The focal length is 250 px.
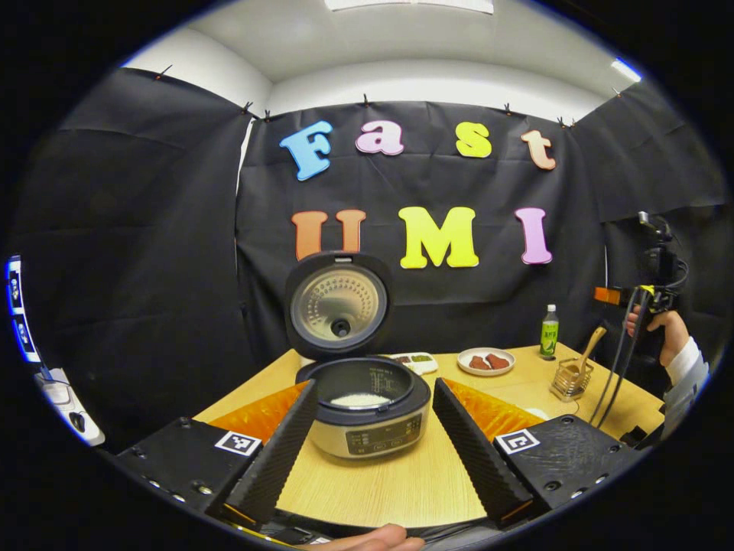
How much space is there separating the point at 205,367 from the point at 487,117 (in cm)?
191.8

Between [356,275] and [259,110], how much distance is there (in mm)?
1331

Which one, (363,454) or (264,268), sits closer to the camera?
(363,454)

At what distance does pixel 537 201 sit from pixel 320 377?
1199mm

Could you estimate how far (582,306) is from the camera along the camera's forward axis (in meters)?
0.844

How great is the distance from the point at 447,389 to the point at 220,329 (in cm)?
102.8

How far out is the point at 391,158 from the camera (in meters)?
0.998

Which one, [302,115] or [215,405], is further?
[302,115]

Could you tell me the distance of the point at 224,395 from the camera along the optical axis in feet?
2.727

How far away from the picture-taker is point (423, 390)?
355mm

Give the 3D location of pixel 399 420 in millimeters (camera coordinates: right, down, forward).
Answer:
(43, 238, 293)

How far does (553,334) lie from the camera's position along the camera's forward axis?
0.632 m

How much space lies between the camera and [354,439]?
0.923 ft

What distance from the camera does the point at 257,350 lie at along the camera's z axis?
1.021 metres

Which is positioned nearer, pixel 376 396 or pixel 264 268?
pixel 376 396

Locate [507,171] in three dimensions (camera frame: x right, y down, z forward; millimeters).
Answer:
(668, -575, 935)

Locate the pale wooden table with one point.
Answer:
(384, 482)

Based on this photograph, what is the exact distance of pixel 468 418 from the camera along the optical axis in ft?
0.288
